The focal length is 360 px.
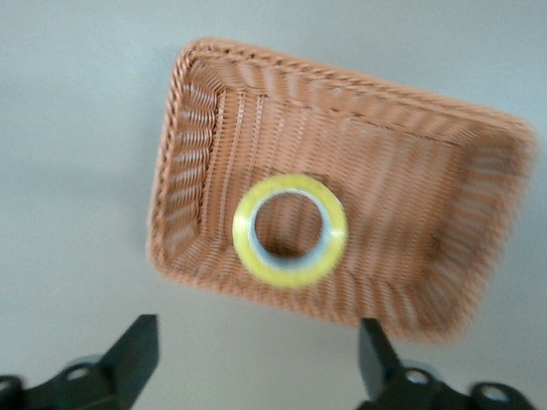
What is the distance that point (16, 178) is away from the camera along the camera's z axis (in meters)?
0.438

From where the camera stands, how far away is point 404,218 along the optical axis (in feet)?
1.357

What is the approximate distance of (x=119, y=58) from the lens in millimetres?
395

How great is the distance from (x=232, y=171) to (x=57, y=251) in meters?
0.249

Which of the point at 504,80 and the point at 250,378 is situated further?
the point at 250,378

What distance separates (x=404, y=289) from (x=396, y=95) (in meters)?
0.230

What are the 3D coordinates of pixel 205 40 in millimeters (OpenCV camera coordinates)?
(-62, -149, 328)

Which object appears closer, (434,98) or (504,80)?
(434,98)

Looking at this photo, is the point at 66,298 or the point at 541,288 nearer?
the point at 541,288

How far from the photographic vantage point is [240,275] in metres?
0.405

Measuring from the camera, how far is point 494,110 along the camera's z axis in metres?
0.323

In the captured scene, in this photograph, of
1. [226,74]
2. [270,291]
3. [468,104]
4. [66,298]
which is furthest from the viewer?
[66,298]

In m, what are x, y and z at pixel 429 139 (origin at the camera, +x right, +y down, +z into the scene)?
(0.170, -0.071, 0.389)

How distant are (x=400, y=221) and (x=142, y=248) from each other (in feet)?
1.021

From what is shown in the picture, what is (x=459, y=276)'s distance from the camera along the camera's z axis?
1.238ft

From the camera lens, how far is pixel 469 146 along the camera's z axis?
1.237 feet

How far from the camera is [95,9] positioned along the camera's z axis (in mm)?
384

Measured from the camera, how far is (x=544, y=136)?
385 mm

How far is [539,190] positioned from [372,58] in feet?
0.796

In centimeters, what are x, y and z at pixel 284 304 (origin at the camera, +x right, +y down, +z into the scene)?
(1.2, 10.7, 39.0)

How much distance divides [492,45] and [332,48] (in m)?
0.165

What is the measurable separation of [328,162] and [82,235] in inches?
12.28

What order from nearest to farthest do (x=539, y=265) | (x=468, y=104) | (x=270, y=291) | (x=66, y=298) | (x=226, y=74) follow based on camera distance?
(x=468, y=104)
(x=226, y=74)
(x=270, y=291)
(x=539, y=265)
(x=66, y=298)
